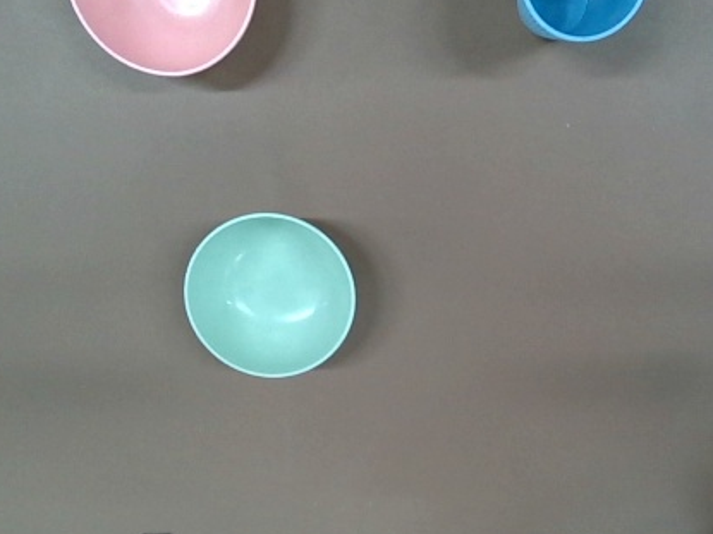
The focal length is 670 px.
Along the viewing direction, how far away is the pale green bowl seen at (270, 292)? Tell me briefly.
The distance from the camera to the pale green bowl seen at (270, 292) is 23.5 inches.
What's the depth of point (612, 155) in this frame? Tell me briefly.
The distance between the lens and point (612, 155) is 21.6 inches.
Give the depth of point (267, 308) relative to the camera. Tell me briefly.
Point (267, 308) sits 23.6 inches from the camera.
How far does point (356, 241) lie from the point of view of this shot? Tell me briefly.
The distance between the lens and point (356, 241) is 23.0 inches.
